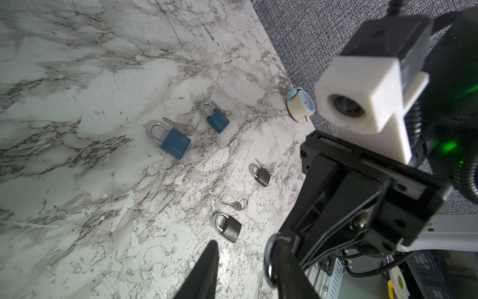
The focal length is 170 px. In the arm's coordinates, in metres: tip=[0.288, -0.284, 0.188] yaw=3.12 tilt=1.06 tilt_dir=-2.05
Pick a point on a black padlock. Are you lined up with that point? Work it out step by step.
Black padlock: pixel (229, 229)
Where the gripper would land if lowered straight down: (159, 242)
Gap right in the picture ≈ 0.102 m
Gap up in the picture ≈ 0.015 m
Picture right, in the arm's axes = (cos(yaw), sin(yaw)) = (cos(3.12), sin(3.12)) = (-1.000, 0.022)
Picture up, in the arm's axes = (-sin(yaw), cos(yaw)) = (-0.022, -1.000)
Move = gap right * picture right + gap up * picture up = 0.102 * (-1.000, 0.022) + 0.015 * (-0.022, -1.000) = (-0.102, -0.013) m
Target = tip + move = (0.288, -0.284) + (-0.102, -0.013) = (0.186, -0.297) m
Length of the move = sqrt((-0.102)^2 + (-0.013)^2) = 0.103 m
Lined up (within 0.02 m)? 0.103 >= 0.02, so no
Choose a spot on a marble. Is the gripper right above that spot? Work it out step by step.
Marble: pixel (78, 155)
Where the gripper would land if lowered straight down: (159, 242)
Gap right in the picture ≈ -0.107 m
Gap up in the picture ≈ 0.088 m
Picture right, in the arm's axes = (cos(yaw), sin(yaw)) = (cos(3.12), sin(3.12)) = (-1.000, 0.022)
Picture up, in the arm's axes = (-sin(yaw), cos(yaw)) = (-0.022, -1.000)
Move = gap right * picture right + gap up * picture up = -0.107 * (-1.000, 0.022) + 0.088 * (-0.022, -1.000) = (0.105, -0.090) m
Target = tip + move = (0.288, -0.284) + (0.105, -0.090) = (0.393, -0.374) m
Length of the move = sqrt(0.105^2 + (-0.090)^2) = 0.138 m
Lined up (within 0.02 m)? 0.138 >= 0.02, so no
